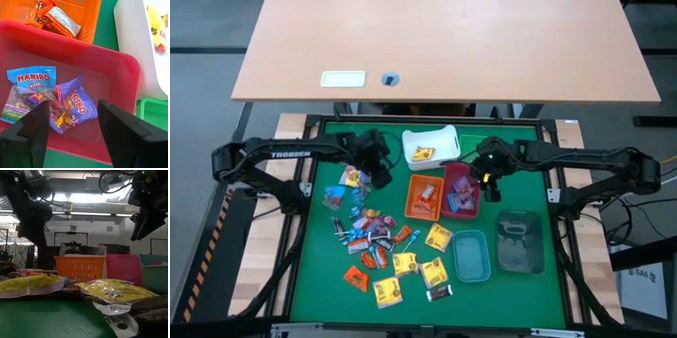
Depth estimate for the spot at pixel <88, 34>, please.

0.205 m.

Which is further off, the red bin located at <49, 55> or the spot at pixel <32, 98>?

The red bin located at <49, 55>.

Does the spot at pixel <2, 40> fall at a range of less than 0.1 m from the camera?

Nope.

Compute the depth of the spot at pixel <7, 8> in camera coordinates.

0.225 m.

